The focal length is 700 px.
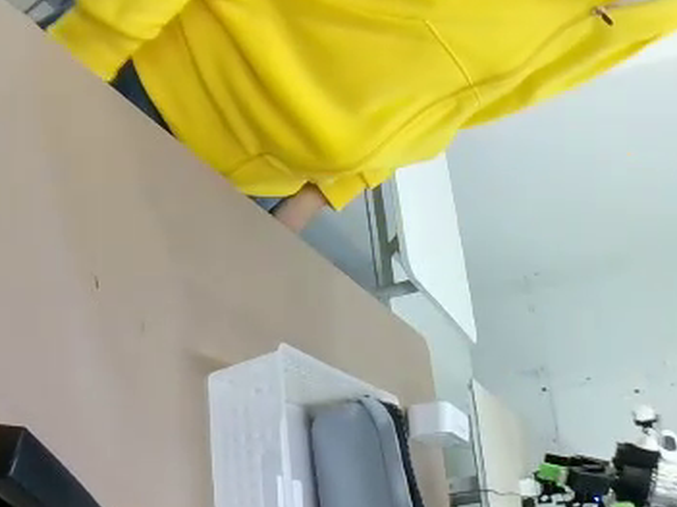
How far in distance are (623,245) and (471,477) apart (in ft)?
6.256

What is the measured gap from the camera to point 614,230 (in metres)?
3.156

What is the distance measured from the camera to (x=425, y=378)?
3.851ft

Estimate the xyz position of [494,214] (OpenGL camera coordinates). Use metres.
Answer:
(0.691, 0.177, -3.061)

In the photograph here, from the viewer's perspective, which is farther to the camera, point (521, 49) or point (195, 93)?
point (195, 93)

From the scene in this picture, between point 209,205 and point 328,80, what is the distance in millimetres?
160

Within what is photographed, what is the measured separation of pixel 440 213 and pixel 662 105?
1.378 metres

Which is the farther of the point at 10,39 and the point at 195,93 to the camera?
the point at 195,93

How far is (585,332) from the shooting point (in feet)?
10.760

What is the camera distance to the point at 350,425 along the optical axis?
66.9 cm

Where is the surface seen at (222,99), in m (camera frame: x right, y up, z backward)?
(-0.113, 0.153, -0.673)

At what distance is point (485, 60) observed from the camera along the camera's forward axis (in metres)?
0.613

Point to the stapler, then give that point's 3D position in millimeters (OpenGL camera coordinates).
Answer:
(24, 496), at (-149, -111, -293)

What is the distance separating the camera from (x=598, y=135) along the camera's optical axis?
2609 millimetres

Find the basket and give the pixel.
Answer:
(247, 480)

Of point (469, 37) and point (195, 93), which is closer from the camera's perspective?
point (469, 37)

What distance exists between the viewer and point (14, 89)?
16.77 inches

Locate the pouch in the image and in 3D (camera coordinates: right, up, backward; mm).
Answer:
[361, 492], at (22, -226, -639)

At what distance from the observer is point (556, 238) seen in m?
3.213

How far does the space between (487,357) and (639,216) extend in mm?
1028
